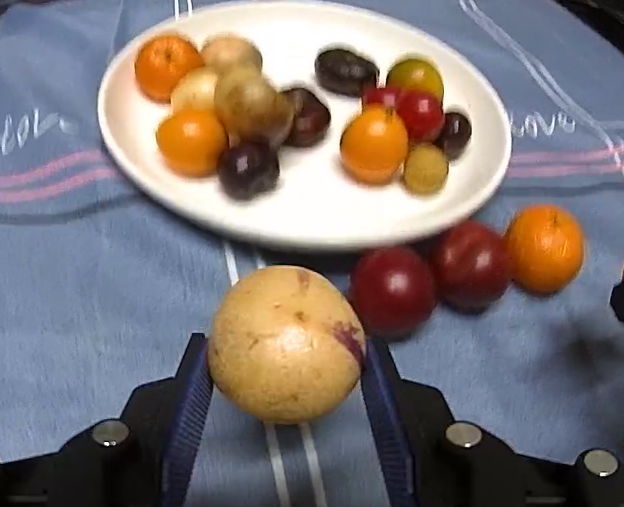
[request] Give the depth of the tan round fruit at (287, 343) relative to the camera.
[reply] 10.5 cm.
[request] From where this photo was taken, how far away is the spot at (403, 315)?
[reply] 18.9 cm.
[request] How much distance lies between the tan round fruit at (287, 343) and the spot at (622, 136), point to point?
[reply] 37.6 cm.
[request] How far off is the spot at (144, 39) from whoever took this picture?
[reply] 28.7 cm.
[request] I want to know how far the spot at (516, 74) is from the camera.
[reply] 37.4 cm.
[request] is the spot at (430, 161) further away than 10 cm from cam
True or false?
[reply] True.
